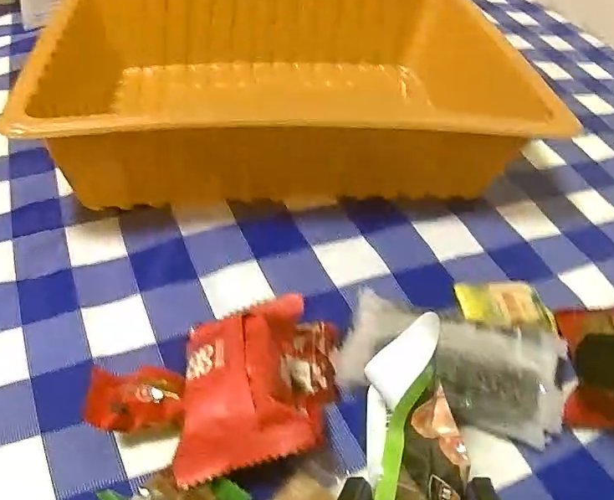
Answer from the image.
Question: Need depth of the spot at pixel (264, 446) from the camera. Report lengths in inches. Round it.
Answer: ~7 inches

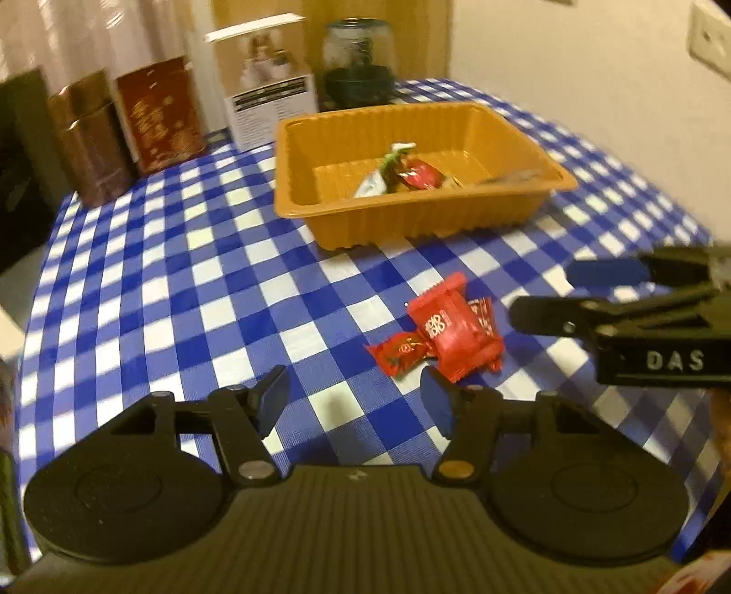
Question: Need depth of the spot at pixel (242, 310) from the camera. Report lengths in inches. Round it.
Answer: ~10 inches

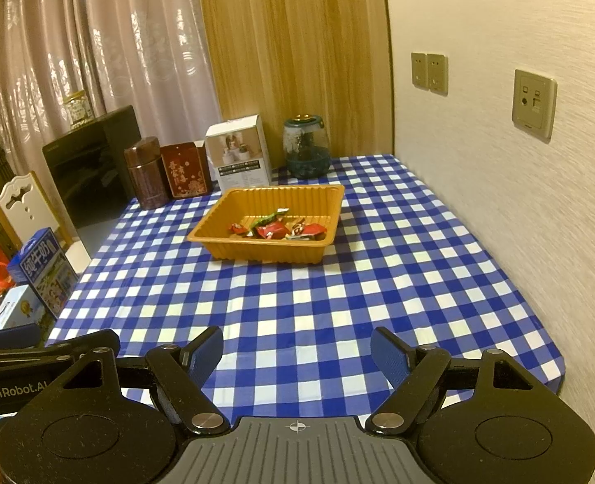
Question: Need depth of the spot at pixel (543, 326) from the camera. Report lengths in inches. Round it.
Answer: ~14 inches

